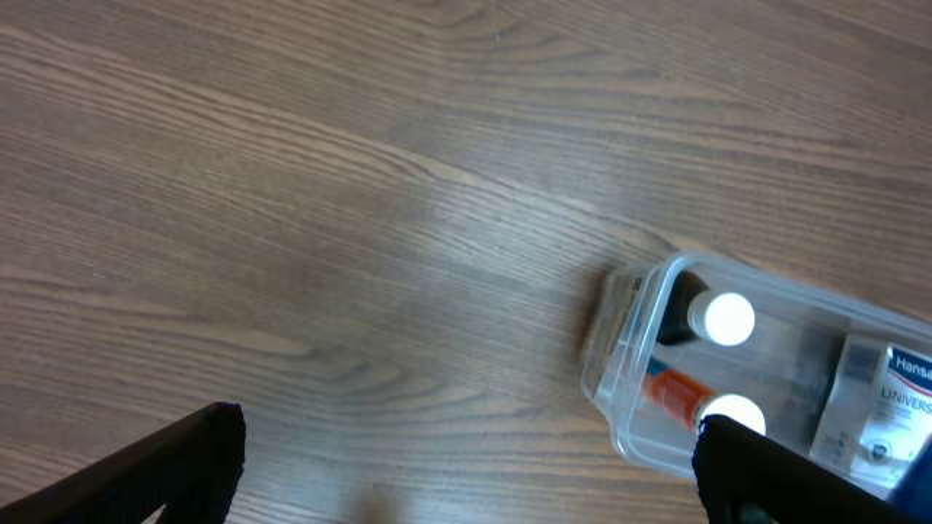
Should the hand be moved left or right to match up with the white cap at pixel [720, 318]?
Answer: Right
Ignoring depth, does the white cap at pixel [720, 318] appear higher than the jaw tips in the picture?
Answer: Yes
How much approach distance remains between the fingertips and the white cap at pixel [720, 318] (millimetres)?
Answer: Approximately 153 mm
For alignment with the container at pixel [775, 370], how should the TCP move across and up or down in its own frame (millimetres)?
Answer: Right: 256 mm / down: 180 mm
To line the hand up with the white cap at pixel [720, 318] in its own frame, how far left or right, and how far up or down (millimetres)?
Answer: Right: 141 mm / down: 71 mm
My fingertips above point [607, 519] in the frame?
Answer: Yes
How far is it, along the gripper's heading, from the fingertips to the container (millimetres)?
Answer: Approximately 242 mm
